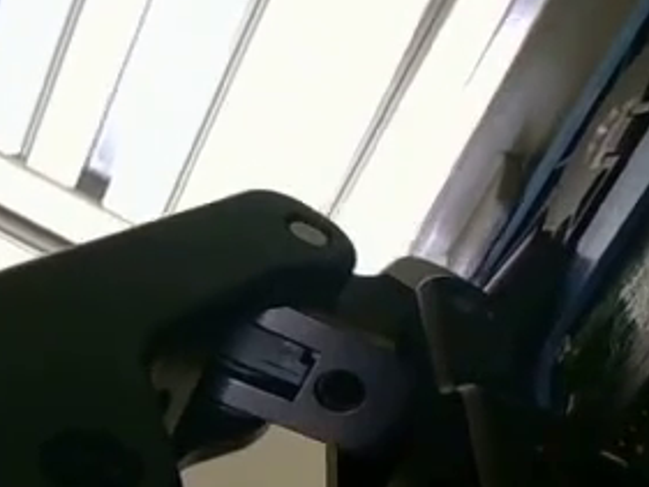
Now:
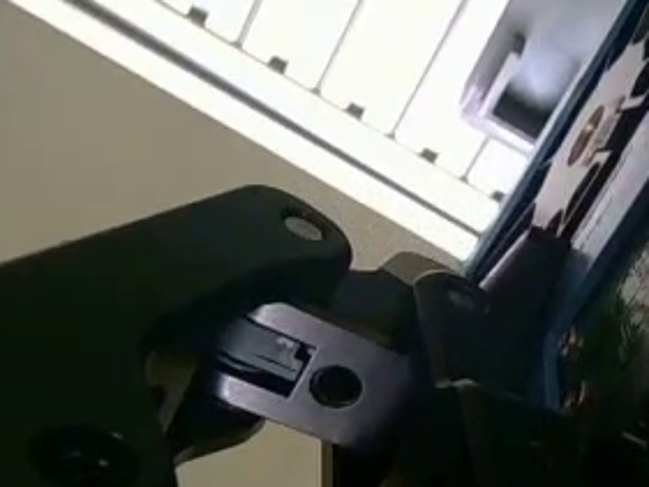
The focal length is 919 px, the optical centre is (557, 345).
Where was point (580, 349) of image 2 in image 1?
moved
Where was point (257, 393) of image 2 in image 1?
moved
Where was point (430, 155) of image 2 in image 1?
hidden
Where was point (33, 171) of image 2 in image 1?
out of view
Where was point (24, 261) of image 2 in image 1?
on the gripper
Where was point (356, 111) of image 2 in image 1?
hidden
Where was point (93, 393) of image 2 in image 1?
on the gripper
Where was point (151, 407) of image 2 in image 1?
on the gripper
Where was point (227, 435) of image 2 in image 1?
on the gripper
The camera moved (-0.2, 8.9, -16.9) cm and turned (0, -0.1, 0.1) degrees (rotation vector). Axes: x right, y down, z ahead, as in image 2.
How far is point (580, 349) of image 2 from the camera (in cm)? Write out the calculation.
In image 1: it moved, so can't triangulate
Estimated depth ≈ 13.0 cm
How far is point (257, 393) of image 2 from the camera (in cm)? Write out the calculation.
In image 1: it moved, so can't triangulate
Estimated depth ≈ 10.5 cm
